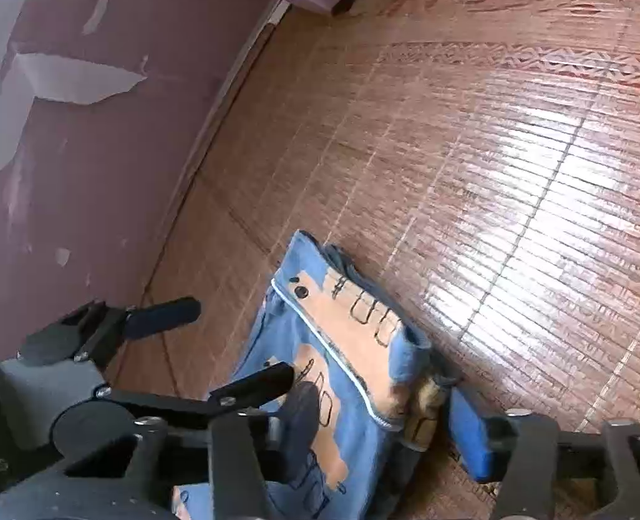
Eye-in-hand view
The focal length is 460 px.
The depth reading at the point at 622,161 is 14 cm.
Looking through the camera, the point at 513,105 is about 20 cm away.
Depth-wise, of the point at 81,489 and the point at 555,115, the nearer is the point at 81,489.
